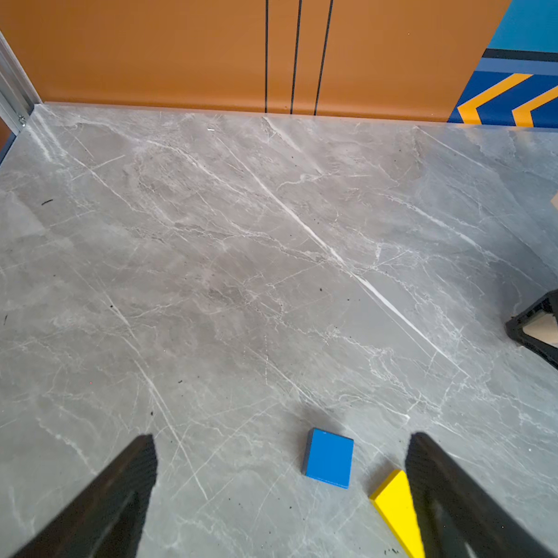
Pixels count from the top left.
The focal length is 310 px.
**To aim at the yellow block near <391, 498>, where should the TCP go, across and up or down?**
right by 3.1 in; down by 5.7 in

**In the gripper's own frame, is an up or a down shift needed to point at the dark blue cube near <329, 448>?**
down

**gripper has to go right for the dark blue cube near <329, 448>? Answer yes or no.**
yes

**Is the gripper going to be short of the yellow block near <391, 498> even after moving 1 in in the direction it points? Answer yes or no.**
yes

